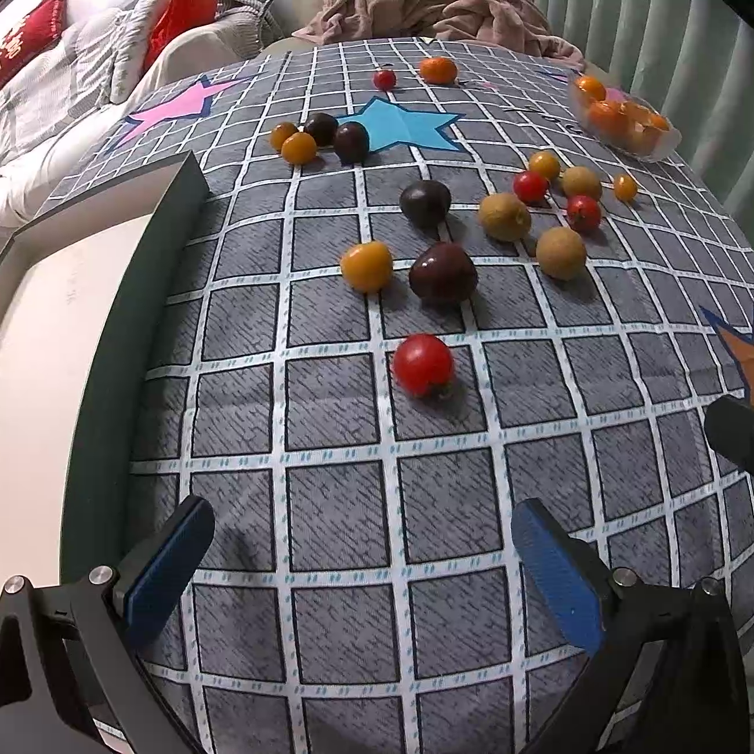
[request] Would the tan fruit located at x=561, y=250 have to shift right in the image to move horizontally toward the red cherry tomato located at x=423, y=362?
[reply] no
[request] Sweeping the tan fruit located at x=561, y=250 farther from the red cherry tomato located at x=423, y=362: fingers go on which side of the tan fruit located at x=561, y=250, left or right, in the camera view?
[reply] left
